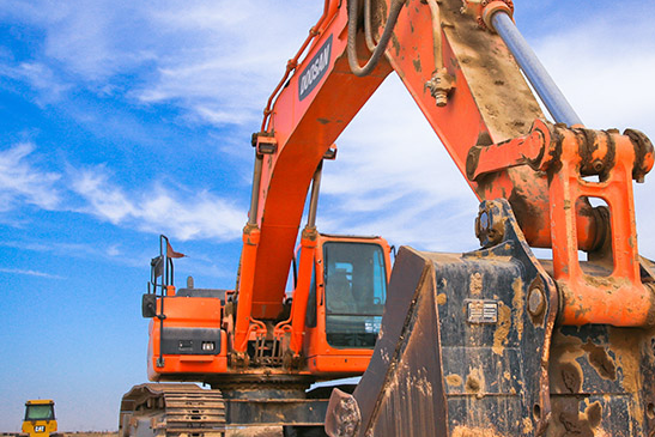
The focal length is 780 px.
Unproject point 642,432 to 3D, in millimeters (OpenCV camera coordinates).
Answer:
(1381, 941, 3358)

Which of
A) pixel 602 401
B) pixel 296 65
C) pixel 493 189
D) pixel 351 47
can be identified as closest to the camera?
pixel 602 401

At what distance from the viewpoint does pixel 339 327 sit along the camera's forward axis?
29.2 feet

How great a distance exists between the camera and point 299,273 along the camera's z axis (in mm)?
9207

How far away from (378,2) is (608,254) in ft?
9.88

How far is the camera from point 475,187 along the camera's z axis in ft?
13.7

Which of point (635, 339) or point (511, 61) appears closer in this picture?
point (635, 339)

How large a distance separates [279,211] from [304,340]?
1631 millimetres

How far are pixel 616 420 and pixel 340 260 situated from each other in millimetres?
6006

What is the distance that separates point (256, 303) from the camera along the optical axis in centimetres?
957

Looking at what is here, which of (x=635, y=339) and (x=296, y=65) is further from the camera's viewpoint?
(x=296, y=65)

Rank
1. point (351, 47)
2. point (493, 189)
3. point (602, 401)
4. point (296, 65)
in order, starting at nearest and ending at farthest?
point (602, 401), point (493, 189), point (351, 47), point (296, 65)

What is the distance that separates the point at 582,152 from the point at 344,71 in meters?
3.63

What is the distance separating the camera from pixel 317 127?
7.83m

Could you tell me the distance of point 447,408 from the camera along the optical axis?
3195 mm

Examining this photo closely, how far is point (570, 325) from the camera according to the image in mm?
3336

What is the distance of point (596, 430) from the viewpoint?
10.8 ft

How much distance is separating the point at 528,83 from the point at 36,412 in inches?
523

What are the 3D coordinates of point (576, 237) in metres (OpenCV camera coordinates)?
(1.09, 0.08, 3.36)

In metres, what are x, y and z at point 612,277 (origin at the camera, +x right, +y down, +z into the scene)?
(1.26, 0.26, 3.38)

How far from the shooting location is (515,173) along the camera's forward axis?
385cm

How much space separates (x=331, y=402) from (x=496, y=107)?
73.5 inches

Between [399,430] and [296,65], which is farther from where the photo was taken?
[296,65]
